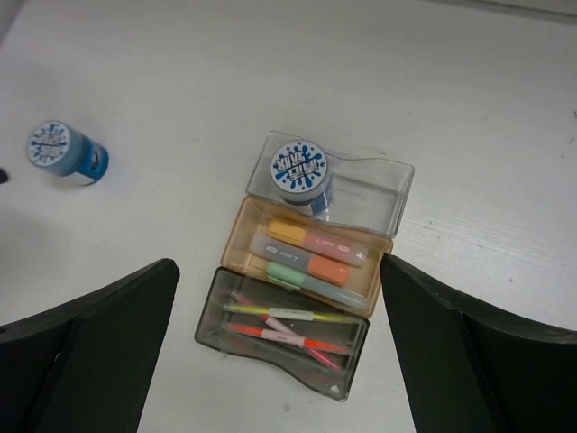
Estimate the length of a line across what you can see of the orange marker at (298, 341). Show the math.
Actual size ≈ 13.9 cm
Edges: (228, 325), (349, 353)
Size in pixels = √((349 − 228)² + (353 − 325)²) = 124 px
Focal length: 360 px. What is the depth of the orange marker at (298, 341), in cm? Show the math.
Distance from the camera = focal length × actual size / size in pixels = 360 × 13.9 / 124 = 40.4 cm
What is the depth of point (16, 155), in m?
0.52
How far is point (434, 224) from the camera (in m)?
0.40
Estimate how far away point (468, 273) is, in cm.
38.6
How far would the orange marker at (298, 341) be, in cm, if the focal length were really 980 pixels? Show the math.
Distance from the camera = focal length × actual size / size in pixels = 980 × 13.9 / 124 = 109.9 cm
